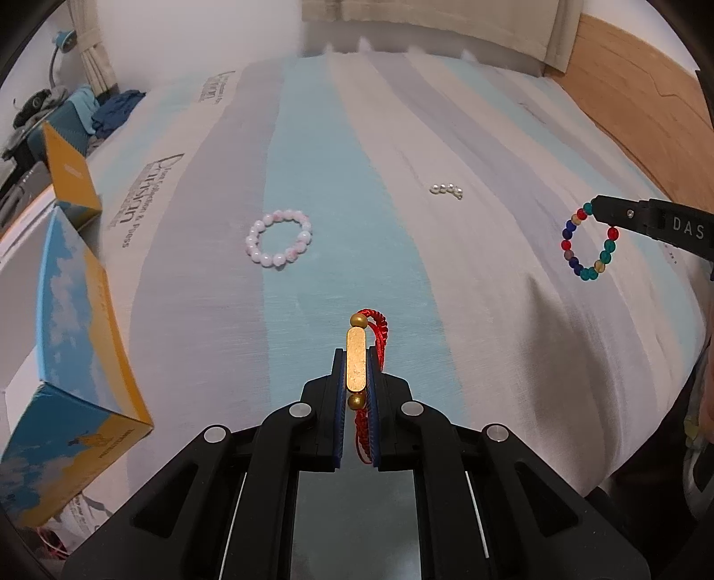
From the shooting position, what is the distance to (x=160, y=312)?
0.706 feet

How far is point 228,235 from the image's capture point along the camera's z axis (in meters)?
0.269

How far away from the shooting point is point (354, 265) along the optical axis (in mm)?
248

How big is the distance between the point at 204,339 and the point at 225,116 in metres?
0.562

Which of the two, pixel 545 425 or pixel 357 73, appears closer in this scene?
pixel 545 425

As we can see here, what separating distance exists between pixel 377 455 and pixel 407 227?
0.800ft

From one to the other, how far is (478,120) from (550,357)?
54.6 cm

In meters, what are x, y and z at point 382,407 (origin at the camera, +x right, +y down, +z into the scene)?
(0.009, 0.035, 0.079)

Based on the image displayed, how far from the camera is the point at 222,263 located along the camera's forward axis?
248mm

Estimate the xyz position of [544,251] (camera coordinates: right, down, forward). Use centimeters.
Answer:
(22.5, -5.0, 26.8)

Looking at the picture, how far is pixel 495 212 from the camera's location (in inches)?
11.74

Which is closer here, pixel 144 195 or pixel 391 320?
pixel 391 320

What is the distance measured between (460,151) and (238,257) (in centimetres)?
37.5

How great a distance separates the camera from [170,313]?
21.5 cm

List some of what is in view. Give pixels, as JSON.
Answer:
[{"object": "red cord bracelet", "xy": [377, 338]}, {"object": "pink-white bead bracelet", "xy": [279, 241]}]

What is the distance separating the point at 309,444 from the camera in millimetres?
66

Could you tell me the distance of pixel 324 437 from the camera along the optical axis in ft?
0.224

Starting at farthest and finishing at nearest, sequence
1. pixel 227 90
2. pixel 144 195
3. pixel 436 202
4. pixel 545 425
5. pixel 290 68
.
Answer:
pixel 290 68 → pixel 227 90 → pixel 144 195 → pixel 436 202 → pixel 545 425
